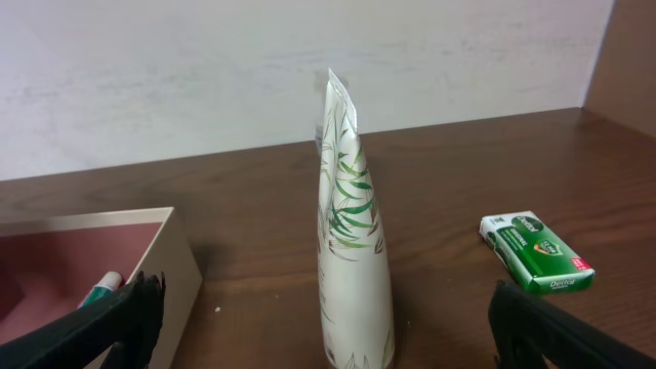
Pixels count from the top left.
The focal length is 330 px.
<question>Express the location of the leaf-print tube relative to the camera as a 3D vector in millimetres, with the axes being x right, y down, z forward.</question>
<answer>(15, 47, 176)</answer>
